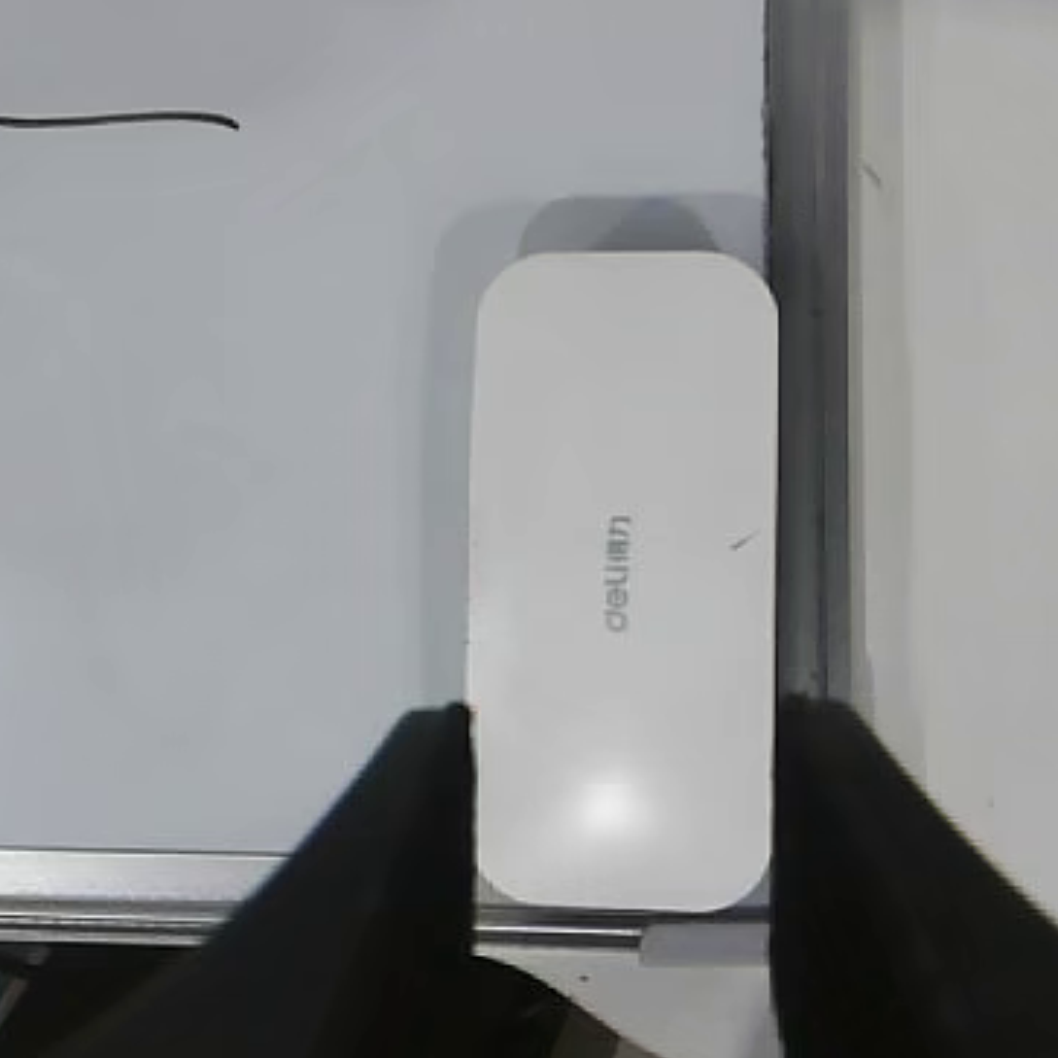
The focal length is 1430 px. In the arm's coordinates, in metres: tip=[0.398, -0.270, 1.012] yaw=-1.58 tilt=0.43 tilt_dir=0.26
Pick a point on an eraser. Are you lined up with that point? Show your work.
Eraser: at (622, 494)
Going straight down, the gripper lands at: (697, 619)
Offset right in the picture ~ -0.015 m
Offset up in the picture ~ 0.025 m
Picture right, in the arm's axes = (cos(yaw), sin(yaw)) = (cos(-1.58), sin(-1.58)) = (-0.009, -1.000)
Picture up, in the arm's axes = (-sin(yaw), cos(yaw)) = (1.000, -0.009)
Move = offset right * picture right + offset up * picture up = -0.015 * (-0.009, -1.000) + 0.025 * (1.000, -0.009) = (0.025, 0.015) m
Target = tip + move = (0.398, -0.270) + (0.025, 0.015) = (0.423, -0.255) m
Distance to move = sqrt(0.025**2 + 0.015**2) = 0.029 m
Lined up (within 0.02 m)? 0.029 >= 0.02, so no
